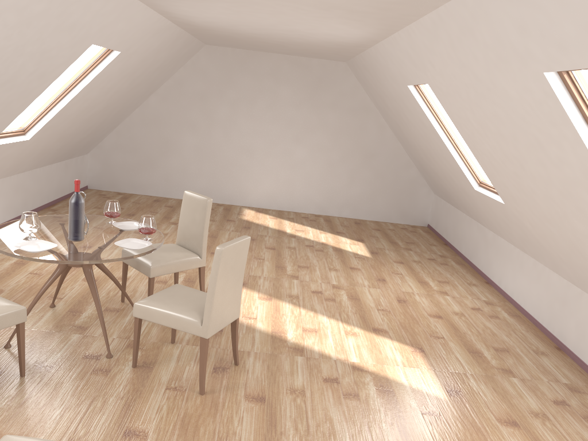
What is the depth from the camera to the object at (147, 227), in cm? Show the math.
Opposite edges: (147, 214), (147, 240)
True size parallel to the image plane ≈ 19.7 cm
Apparent size = 240 − 214 = 26 px
Focal length ≈ 510 px
Depth = focal length × true size / apparent size = 510 × 19.7 / 26 = 386.4 cm
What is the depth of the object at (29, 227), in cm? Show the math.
Opposite edges: (29, 211), (29, 240)
True size parallel to the image plane ≈ 20.2 cm
Apparent size = 240 − 211 = 29 px
Depth = focal length × true size / apparent size = 510 × 20.2 / 29 = 355.2 cm
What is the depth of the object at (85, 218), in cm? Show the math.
Opposite edges: (81, 190), (86, 234)
True size parallel to the image plane ≈ 32.2 cm
Apparent size = √((86 − 81)² + (234 − 190)²) = 44 px
Depth = focal length × true size / apparent size = 510 × 32.2 / 44 = 373.2 cm
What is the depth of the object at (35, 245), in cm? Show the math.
Opposite edges: (15, 247), (56, 244)
True size parallel to the image plane ≈ 27.1 cm
Apparent size = √((56 − 15)² + (247 − 244)²) = 41 px
Depth = focal length × true size / apparent size = 510 × 27.1 / 41 = 337.1 cm
